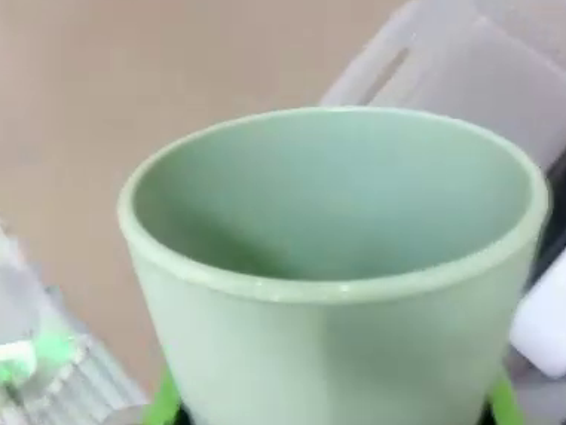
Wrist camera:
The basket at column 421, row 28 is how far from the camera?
308 millimeters
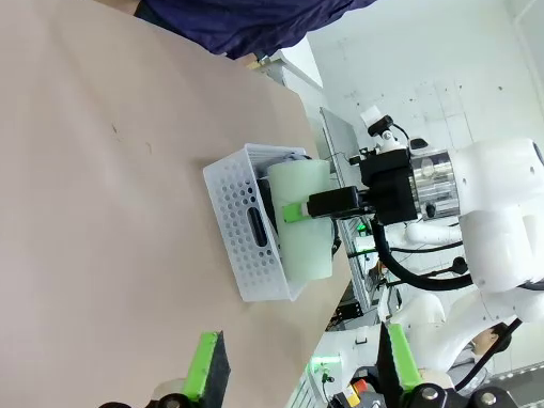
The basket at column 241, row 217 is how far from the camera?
499 millimeters
